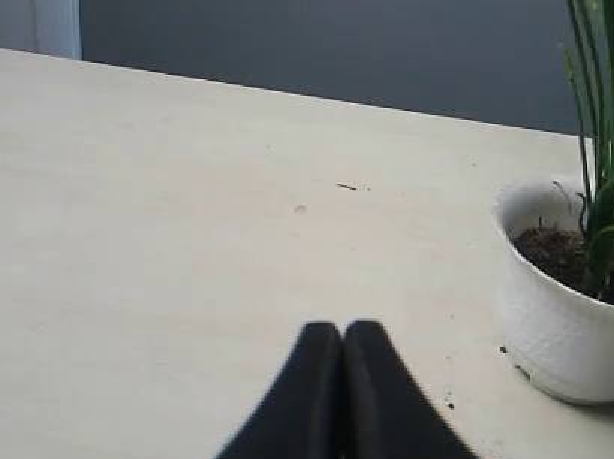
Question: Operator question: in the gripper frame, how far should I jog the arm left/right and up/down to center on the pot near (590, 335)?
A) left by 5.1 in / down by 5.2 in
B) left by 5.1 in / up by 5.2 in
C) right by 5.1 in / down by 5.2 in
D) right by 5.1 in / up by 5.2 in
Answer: C

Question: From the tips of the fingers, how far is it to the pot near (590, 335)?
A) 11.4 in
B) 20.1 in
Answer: A

